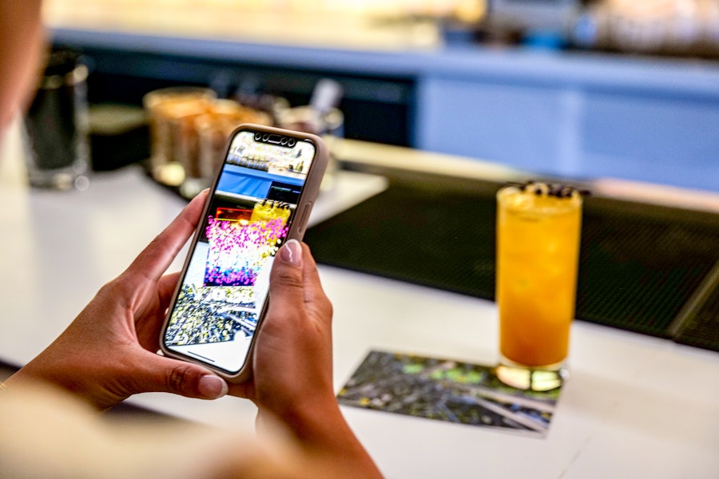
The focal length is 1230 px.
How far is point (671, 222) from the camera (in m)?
1.100
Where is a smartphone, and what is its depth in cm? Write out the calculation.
Position in the image: (241, 247)
Opposite edges: (196, 362), (287, 132)
Size in pixels = sqrt((287 - 196)^2 + (362 - 132)^2) = 247 px
Real size: about 14.9 cm
Distance from the camera = focal length * real size / size in pixels = 1230 * 14.9 / 247 = 74.2 cm
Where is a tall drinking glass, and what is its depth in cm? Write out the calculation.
Position in the image: (536, 282)
Opposite edges: (531, 389), (539, 183)
Size in pixels = sqrt((539 - 531)^2 + (389 - 183)^2) = 206 px
Real size: about 14.0 cm
Distance from the camera = focal length * real size / size in pixels = 1230 * 14.0 / 206 = 83.6 cm
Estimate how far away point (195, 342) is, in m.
0.744
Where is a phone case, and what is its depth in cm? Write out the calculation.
Position in the image: (258, 212)
Opposite edges: (198, 363), (301, 133)
Size in pixels = sqrt((301 - 198)^2 + (363 - 133)^2) = 252 px
Real size: about 15.0 cm
Distance from the camera = focal length * real size / size in pixels = 1230 * 15.0 / 252 = 73.2 cm
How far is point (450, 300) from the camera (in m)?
0.959
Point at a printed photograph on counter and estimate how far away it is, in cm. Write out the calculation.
Position in the image: (447, 393)
Opposite edges: (351, 378), (553, 411)
Size in pixels = sqrt((553 - 351)^2 + (411 - 378)^2) = 205 px
Real size: about 13.6 cm
Distance from the camera = focal length * real size / size in pixels = 1230 * 13.6 / 205 = 81.6 cm
